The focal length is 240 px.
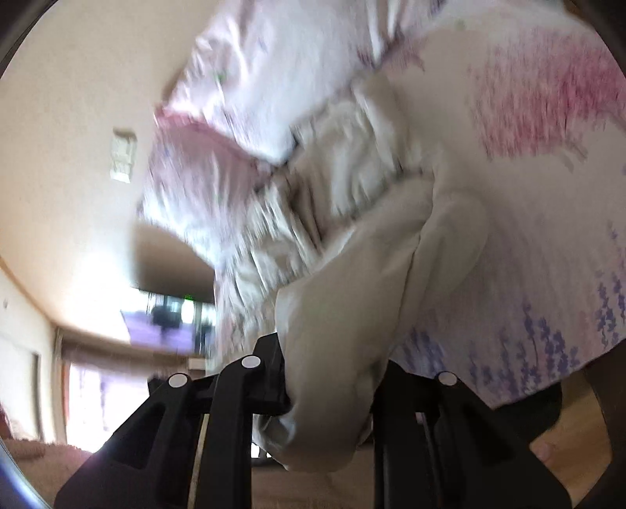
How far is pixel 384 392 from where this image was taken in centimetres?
6.5

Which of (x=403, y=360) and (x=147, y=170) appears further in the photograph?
(x=147, y=170)

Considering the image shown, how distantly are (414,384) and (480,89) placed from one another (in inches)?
10.21

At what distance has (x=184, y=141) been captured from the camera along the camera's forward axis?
1.637 ft

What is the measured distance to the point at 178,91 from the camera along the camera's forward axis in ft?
1.095

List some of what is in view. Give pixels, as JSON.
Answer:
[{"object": "bedcover", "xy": [548, 235]}, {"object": "white garment", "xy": [352, 219]}]

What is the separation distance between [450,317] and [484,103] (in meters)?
0.198

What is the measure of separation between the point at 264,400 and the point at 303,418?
0.049 ft

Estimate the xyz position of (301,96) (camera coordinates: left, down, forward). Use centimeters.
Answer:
(1.8, -30.4, 38.6)

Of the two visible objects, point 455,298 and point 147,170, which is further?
point 147,170

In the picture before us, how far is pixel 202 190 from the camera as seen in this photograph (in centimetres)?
58.3

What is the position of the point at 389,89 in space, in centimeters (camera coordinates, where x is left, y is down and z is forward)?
(-11.3, -23.7, 26.7)

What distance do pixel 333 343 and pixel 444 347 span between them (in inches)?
5.10

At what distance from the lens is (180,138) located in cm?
49.2

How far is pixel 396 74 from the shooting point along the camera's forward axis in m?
0.262

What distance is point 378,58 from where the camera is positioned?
30.2cm

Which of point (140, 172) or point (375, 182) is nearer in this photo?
point (375, 182)

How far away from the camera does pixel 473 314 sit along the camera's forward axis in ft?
0.464
